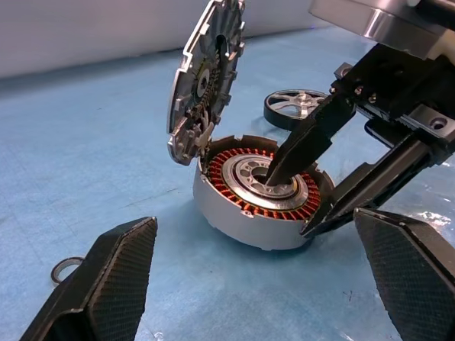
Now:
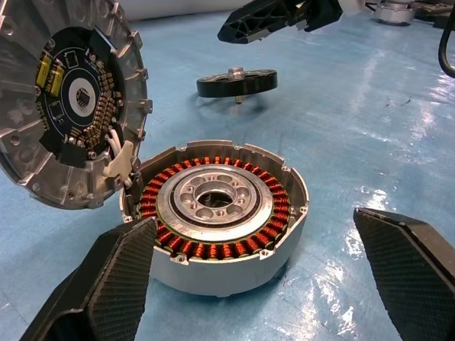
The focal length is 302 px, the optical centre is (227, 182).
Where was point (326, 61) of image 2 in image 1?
hidden
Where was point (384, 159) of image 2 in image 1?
[449, 185]
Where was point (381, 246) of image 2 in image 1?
on the gripper
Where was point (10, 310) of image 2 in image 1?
hidden
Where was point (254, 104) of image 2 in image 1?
hidden
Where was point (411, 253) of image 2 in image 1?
on the gripper
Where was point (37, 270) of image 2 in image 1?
hidden
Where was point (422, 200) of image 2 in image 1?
out of view
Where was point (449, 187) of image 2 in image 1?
out of view
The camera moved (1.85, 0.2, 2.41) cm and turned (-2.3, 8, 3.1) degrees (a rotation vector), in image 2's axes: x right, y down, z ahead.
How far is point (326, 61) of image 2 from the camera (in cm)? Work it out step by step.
Match in image 1: hidden, so can't triangulate
Depth: about 43.0 cm
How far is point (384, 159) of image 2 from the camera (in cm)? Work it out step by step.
Match in image 1: (449, 185)
Lens distortion: small
Corrected for the turn = (449, 185) rotated by (2.3, -8, -3.1) degrees = (390, 163)
Parallax in x = 390 - 384 = 6 px, too small to triangulate
Depth: about 24.7 cm
